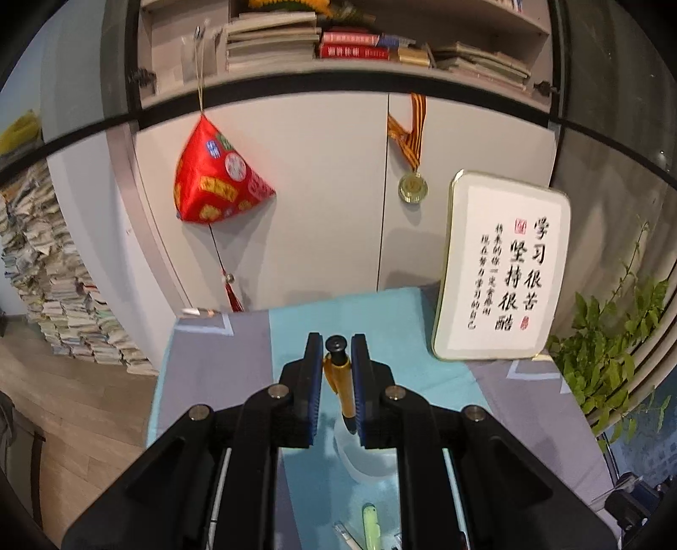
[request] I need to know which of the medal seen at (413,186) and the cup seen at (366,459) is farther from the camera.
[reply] medal
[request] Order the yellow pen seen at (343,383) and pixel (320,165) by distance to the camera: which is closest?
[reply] yellow pen seen at (343,383)
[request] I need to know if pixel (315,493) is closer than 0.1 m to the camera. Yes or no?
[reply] no
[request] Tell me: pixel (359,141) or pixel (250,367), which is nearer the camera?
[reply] pixel (250,367)
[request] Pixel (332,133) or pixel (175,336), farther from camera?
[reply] pixel (332,133)
